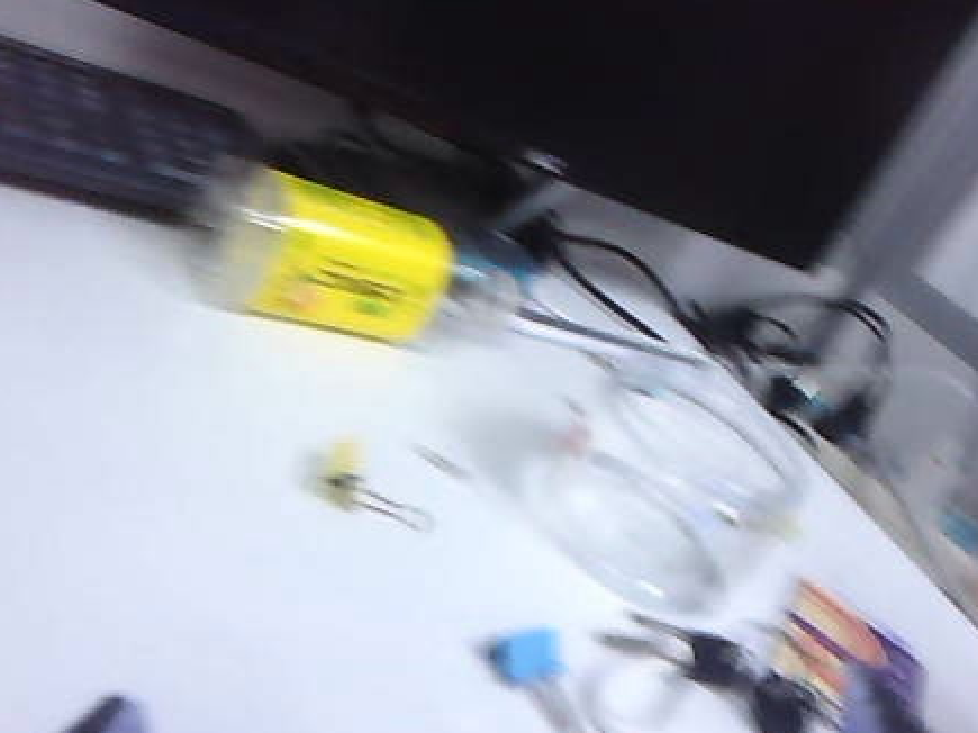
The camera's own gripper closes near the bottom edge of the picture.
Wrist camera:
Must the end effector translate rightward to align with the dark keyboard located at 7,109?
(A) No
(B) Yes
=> (A)
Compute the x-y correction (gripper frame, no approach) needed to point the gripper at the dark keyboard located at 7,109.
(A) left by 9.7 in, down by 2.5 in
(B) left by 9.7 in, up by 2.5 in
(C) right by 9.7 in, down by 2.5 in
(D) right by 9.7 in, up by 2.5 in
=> (A)
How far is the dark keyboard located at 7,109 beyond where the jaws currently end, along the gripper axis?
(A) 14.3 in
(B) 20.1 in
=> (A)
